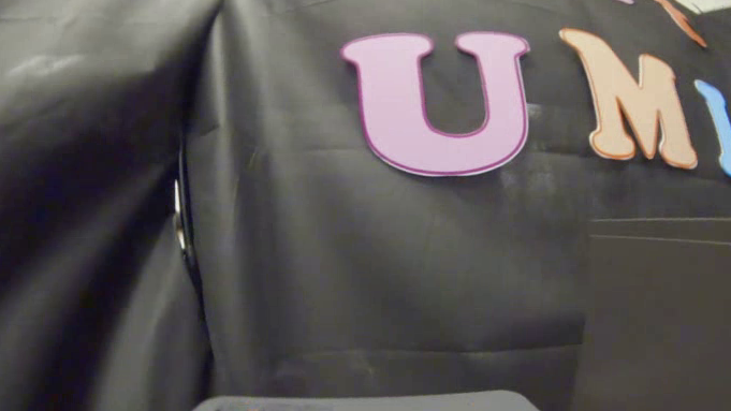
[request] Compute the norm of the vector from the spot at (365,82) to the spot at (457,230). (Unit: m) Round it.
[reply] 0.30
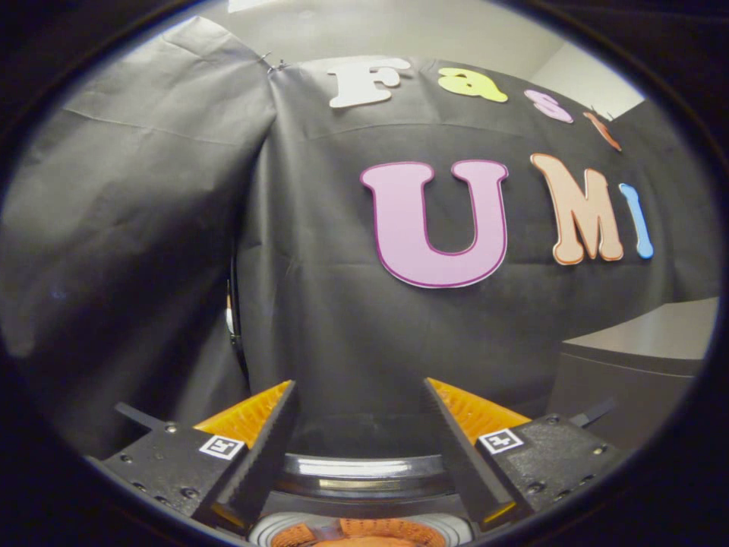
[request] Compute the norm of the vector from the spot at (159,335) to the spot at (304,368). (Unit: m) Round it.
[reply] 0.27
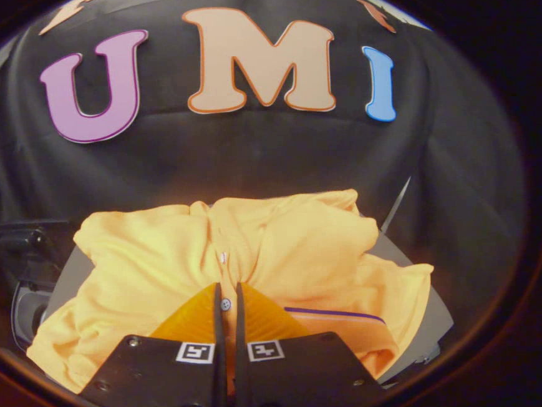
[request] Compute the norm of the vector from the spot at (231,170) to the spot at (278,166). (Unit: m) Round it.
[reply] 0.12
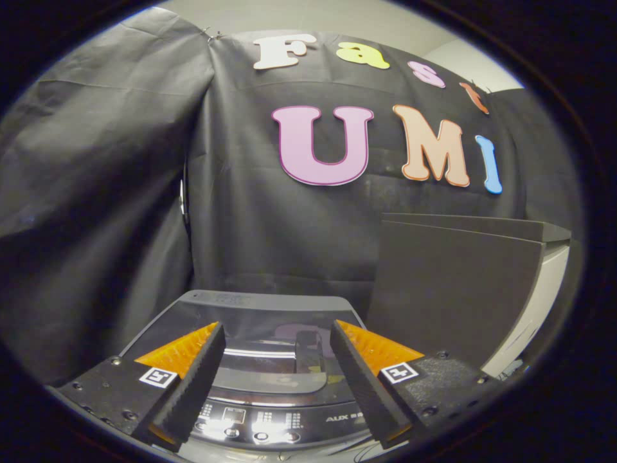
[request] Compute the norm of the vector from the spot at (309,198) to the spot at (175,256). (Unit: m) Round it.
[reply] 0.41
